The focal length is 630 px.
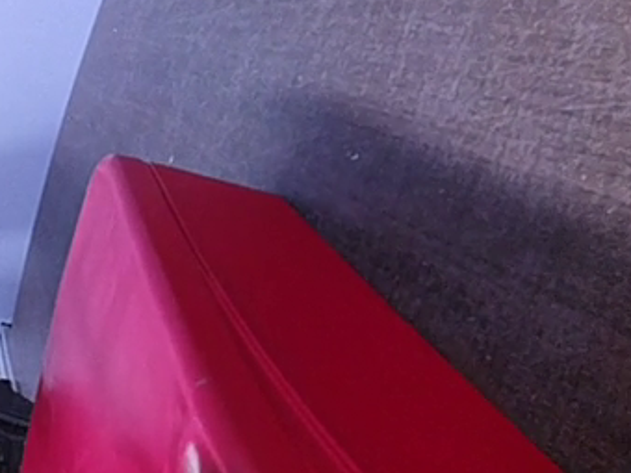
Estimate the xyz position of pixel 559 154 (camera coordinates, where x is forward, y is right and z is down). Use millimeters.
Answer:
(137, 56, -18)

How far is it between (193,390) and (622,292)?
0.086 meters

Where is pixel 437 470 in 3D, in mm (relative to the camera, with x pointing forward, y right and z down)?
(104, 21, 41)

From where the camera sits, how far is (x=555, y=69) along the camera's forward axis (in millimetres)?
141

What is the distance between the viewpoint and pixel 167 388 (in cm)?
11.6

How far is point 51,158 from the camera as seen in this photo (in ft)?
2.254

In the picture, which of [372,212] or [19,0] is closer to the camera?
[372,212]

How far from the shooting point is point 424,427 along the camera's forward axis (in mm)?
117

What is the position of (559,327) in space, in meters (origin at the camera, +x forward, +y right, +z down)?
(0.129, 0.053, 0.020)

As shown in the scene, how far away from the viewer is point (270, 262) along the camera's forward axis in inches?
6.55

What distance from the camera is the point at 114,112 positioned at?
45.9 centimetres

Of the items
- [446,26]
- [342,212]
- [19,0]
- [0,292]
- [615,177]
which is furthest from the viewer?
[0,292]

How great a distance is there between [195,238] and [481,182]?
0.075 m

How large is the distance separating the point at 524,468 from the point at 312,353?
1.93 inches

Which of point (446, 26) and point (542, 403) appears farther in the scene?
point (446, 26)

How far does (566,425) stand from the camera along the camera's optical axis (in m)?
0.122

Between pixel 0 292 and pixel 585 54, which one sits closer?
pixel 585 54

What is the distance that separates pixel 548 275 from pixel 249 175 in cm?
15.0

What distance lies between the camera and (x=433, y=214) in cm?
16.7

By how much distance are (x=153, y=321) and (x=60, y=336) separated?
0.331ft

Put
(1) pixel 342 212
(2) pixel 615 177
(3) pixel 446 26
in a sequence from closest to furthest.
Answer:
(2) pixel 615 177, (3) pixel 446 26, (1) pixel 342 212

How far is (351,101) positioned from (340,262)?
0.057 m

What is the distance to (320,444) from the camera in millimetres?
102
